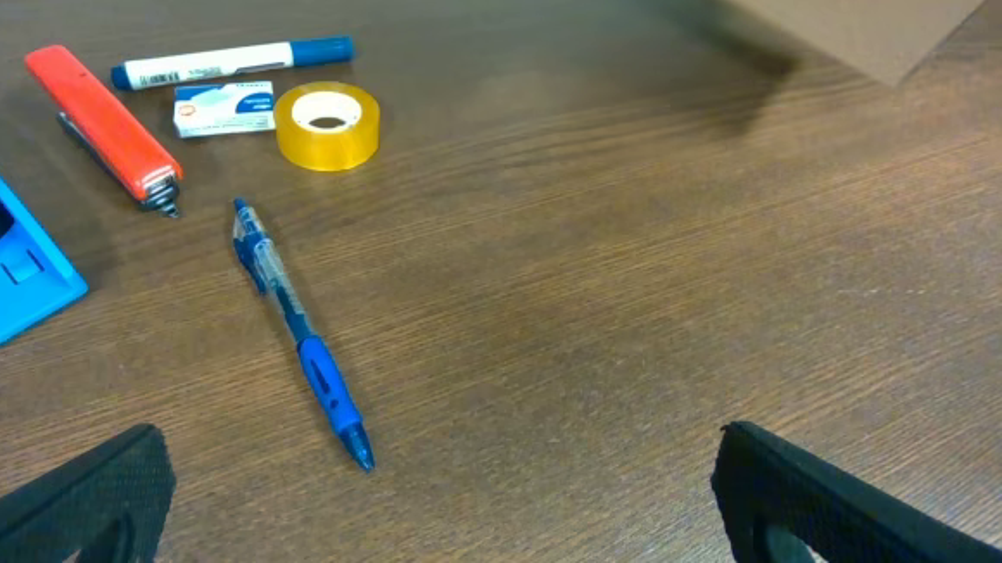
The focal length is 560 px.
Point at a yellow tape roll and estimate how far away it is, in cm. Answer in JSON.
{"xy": [329, 113], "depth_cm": 31.4}
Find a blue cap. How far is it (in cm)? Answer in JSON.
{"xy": [317, 50], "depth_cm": 34.7}
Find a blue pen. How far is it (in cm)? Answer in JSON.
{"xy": [254, 249], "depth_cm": 25.2}
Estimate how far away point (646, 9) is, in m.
0.444
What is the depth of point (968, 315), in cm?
28.2
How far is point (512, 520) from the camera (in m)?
0.201
